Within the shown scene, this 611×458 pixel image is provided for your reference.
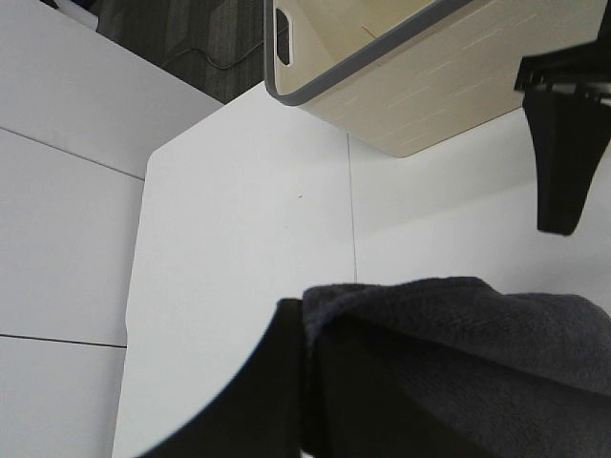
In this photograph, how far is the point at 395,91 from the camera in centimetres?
48.1

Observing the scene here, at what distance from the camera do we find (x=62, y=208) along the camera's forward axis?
98.5 cm

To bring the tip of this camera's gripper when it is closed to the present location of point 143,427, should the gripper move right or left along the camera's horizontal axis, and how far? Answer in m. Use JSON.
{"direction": "left", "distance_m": 0.282}

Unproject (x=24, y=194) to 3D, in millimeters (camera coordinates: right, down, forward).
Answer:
(-549, -28, 934)

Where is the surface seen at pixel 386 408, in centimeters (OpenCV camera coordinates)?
(1.2, 3.0, 7.1)

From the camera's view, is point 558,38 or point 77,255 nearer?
point 558,38

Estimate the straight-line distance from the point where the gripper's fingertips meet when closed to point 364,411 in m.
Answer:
0.051

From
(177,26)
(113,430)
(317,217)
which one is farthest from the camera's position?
(177,26)

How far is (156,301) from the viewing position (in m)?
0.932

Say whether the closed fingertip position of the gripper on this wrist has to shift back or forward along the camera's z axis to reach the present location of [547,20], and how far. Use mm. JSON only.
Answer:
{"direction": "forward", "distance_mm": 283}

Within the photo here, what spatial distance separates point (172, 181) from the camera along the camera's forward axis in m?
1.032

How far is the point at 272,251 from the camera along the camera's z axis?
2.433ft

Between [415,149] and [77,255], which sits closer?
[415,149]

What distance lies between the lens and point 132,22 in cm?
377.8

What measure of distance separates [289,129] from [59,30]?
68.4 centimetres

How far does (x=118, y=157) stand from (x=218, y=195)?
1.228ft

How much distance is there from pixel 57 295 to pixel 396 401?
994mm

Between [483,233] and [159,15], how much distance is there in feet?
11.360

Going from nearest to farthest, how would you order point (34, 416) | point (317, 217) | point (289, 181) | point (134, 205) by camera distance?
point (317, 217) → point (289, 181) → point (34, 416) → point (134, 205)

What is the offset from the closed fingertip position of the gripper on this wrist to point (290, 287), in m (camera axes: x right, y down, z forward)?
(-0.019, 0.085, 0.570)

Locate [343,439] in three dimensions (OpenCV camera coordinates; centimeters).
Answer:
(0.5, 3.0, 6.3)

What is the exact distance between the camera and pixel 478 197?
1.741 feet

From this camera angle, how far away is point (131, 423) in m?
0.866

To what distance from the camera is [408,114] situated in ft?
1.715

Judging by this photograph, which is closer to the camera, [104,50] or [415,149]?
[415,149]

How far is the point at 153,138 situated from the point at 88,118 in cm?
17.0

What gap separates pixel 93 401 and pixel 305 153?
637 millimetres
